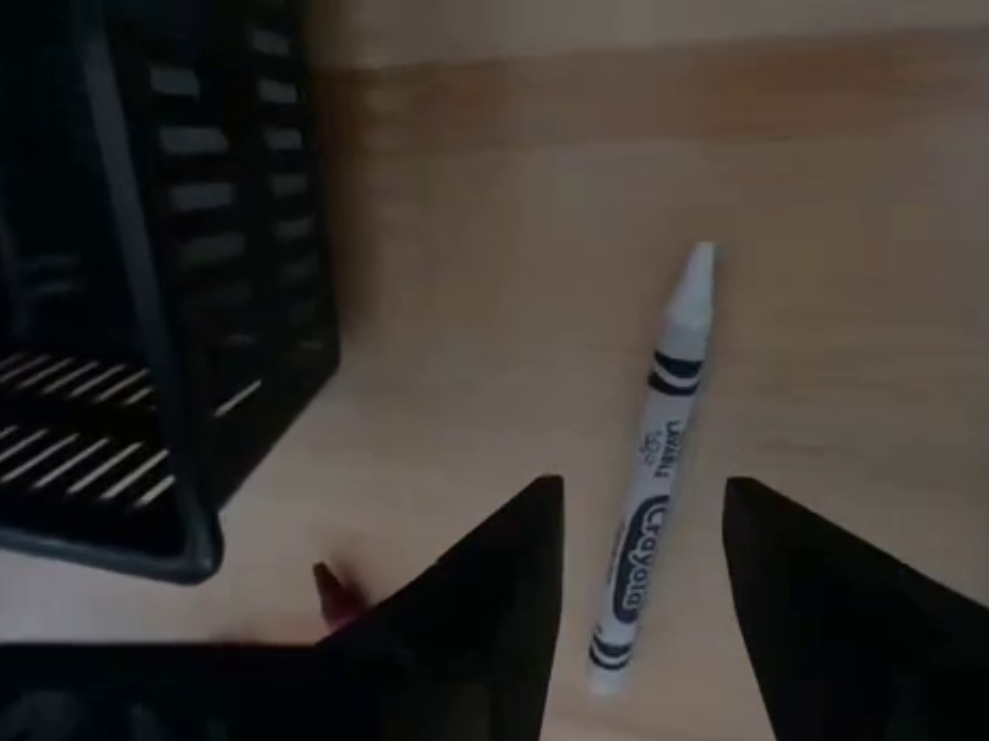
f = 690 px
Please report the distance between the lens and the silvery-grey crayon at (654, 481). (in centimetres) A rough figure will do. roughly 12 centimeters
